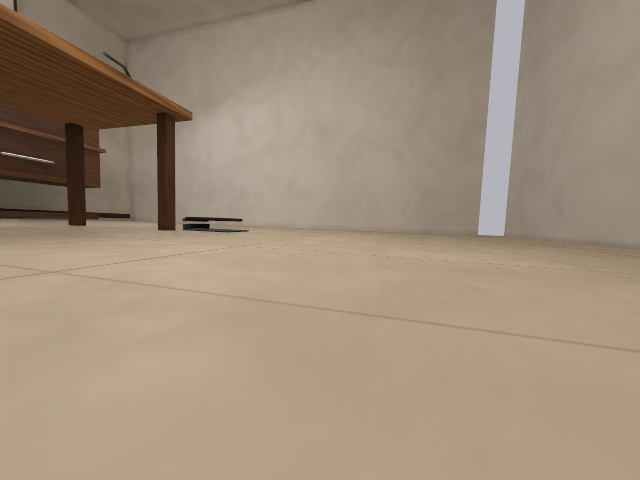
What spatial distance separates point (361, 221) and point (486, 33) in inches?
97.43

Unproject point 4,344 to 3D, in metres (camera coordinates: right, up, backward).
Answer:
(-0.199, -0.066, -0.153)

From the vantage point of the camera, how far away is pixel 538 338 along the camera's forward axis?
18.9 centimetres

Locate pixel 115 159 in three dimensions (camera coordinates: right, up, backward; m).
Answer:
(-3.377, 1.329, -4.015)

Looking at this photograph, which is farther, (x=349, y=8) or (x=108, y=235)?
(x=349, y=8)

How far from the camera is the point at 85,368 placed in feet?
0.433

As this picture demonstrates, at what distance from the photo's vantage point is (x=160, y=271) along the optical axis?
1.229ft

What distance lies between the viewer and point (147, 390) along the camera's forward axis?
0.117 meters

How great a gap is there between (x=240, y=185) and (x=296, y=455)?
152.11 inches

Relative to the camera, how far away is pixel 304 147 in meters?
3.345

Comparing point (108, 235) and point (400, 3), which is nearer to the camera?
point (108, 235)

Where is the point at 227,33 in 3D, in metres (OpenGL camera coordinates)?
(-1.357, 3.030, -3.568)

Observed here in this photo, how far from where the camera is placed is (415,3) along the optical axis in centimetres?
287.1

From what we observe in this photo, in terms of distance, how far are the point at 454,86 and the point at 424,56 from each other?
1.684 ft

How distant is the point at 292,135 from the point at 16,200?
349.6 centimetres

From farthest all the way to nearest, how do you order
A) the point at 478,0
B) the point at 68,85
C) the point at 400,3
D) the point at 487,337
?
the point at 400,3
the point at 478,0
the point at 68,85
the point at 487,337

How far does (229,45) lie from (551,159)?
13.858 feet

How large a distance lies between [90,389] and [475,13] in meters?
4.110

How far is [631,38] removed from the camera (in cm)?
141.4

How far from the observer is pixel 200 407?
0.353 ft

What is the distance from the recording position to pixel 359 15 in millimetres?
3050

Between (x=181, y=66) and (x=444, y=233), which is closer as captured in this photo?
(x=444, y=233)

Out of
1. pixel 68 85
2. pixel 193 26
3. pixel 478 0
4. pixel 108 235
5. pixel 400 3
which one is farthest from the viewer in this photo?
pixel 193 26
